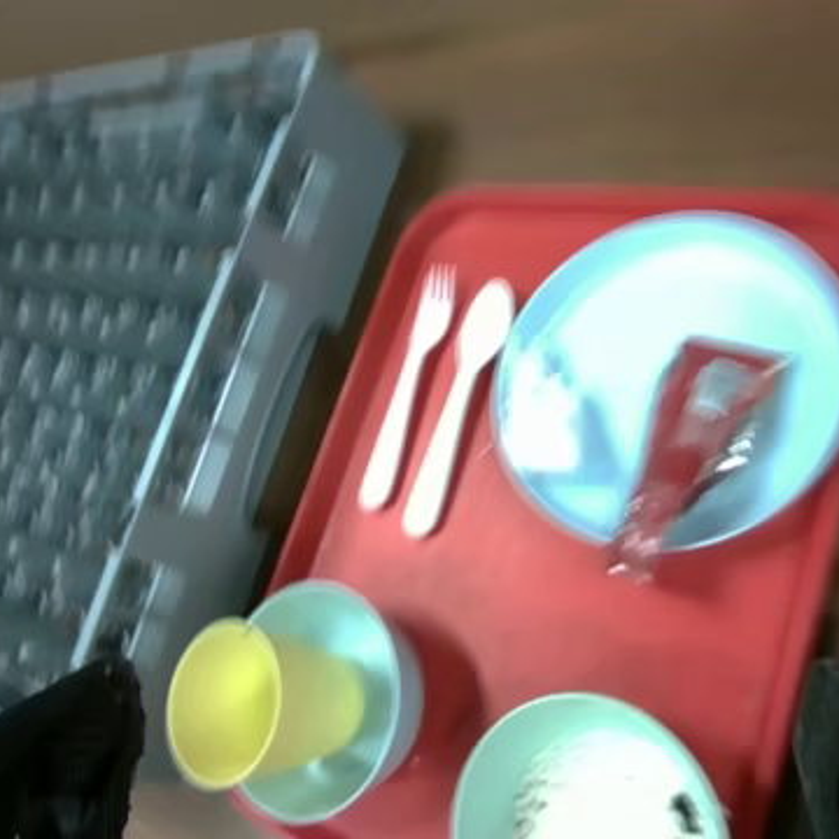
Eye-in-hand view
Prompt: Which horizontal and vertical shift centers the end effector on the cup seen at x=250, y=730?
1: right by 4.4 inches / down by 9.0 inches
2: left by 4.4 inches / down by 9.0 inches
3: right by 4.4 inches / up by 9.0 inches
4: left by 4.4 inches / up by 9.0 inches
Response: 2

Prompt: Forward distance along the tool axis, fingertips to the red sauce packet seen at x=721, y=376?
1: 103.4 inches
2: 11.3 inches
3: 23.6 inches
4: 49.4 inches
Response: 2

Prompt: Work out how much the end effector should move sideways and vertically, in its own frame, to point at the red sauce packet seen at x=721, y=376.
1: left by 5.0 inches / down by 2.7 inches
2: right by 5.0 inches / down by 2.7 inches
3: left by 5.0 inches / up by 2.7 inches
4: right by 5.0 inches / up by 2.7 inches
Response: 2

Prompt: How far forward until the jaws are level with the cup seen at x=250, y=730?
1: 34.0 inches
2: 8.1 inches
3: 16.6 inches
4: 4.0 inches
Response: 2

